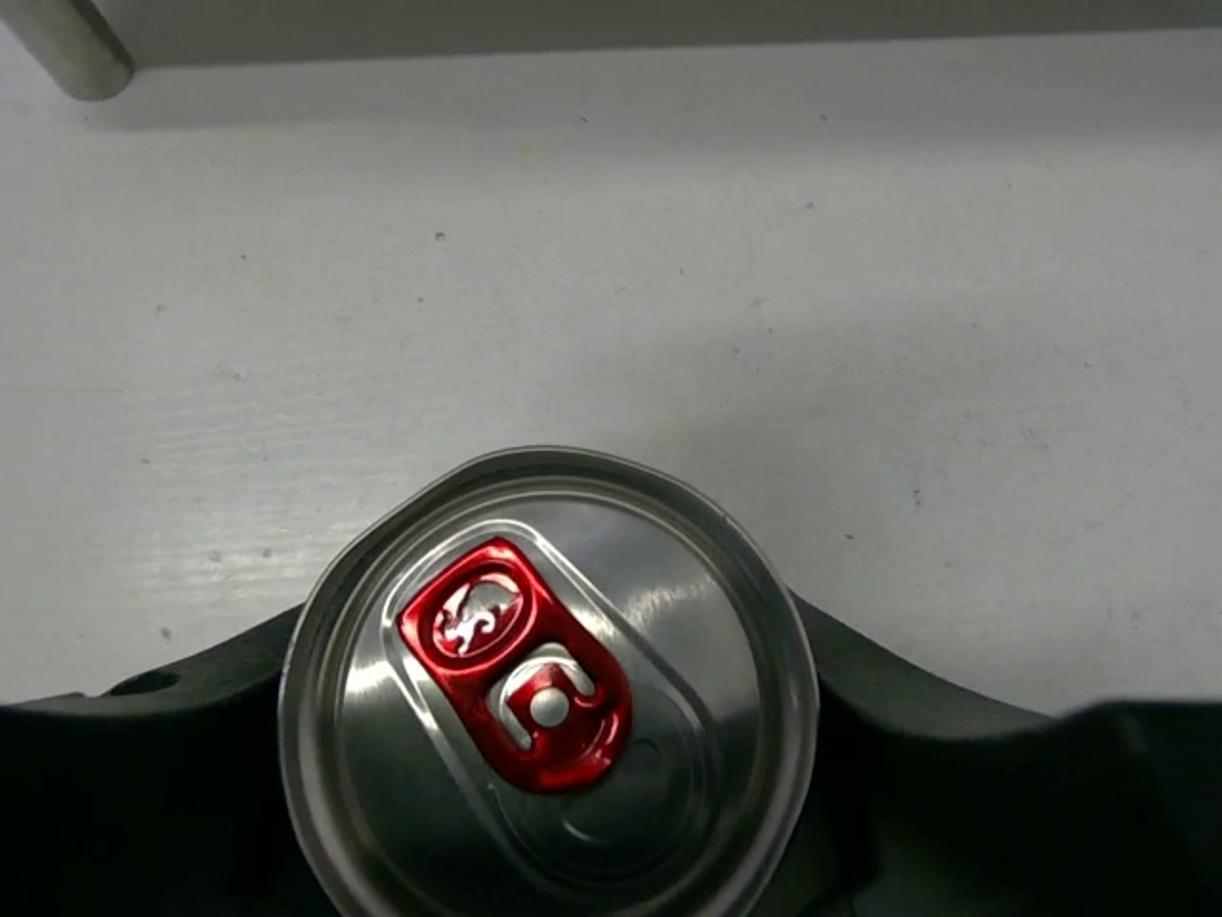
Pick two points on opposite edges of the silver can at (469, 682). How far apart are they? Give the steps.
Physical span ≈ 5.6 cm
Opposite edges: (283, 682), (816, 682)
Span in pixels = 816 − 283 = 533 px
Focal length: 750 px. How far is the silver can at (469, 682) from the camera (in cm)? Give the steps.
Distance = focal length × physical span ÷ span in pixels = 750 × 5.6 ÷ 533 = 7.9 cm
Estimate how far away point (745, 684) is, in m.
0.09
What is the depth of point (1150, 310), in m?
0.25
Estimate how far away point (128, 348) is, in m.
0.22
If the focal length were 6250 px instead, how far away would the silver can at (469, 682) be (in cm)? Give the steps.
Distance = focal length × physical span ÷ span in pixels = 6250 × 5.6 ÷ 533 = 65.7 cm
